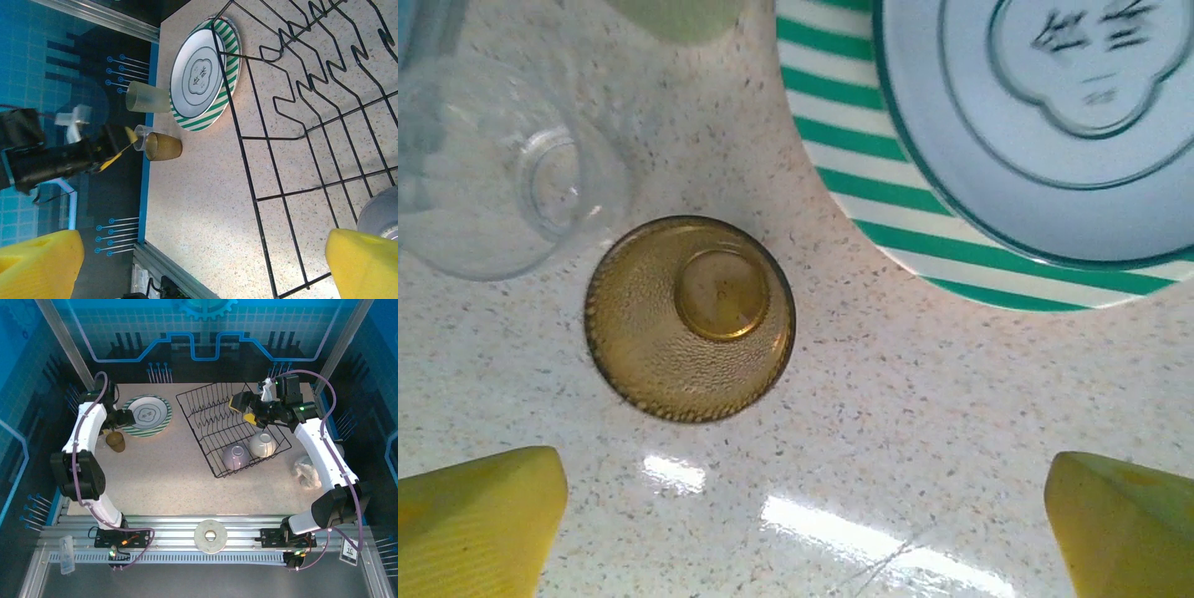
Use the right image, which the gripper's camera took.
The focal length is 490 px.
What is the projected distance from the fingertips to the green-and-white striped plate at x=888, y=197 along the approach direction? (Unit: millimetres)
Approximately 146mm.
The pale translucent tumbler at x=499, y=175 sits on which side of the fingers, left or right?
Left.
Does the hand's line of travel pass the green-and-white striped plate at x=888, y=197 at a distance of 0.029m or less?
No.
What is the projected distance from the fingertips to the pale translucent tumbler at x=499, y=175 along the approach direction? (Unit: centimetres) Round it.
Approximately 17cm.
